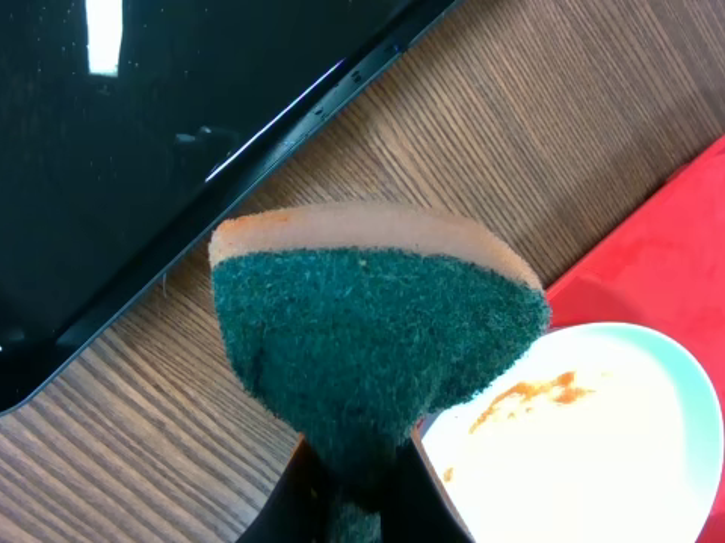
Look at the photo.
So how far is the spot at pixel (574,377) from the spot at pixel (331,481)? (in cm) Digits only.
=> 20.5
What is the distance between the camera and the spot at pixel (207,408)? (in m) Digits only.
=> 0.199
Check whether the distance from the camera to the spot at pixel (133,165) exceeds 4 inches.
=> yes
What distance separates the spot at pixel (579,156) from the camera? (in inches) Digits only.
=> 8.7
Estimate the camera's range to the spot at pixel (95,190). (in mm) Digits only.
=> 168
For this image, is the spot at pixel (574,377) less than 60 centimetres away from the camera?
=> yes
